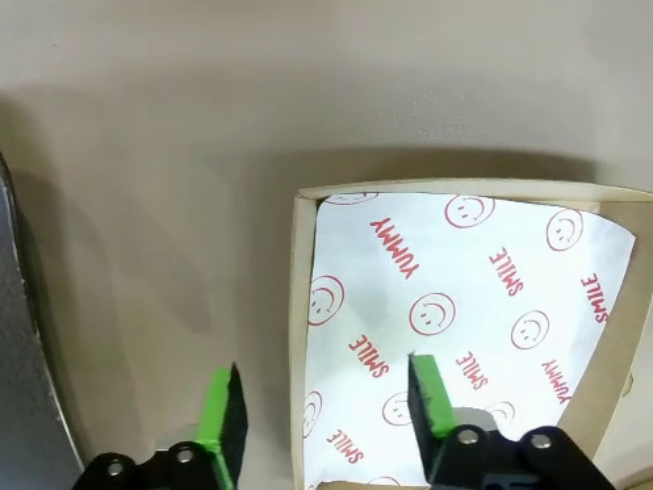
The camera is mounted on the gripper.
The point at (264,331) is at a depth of 17.0 cm.
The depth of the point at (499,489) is 9.0 cm.
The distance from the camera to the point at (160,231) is 15.5 cm.
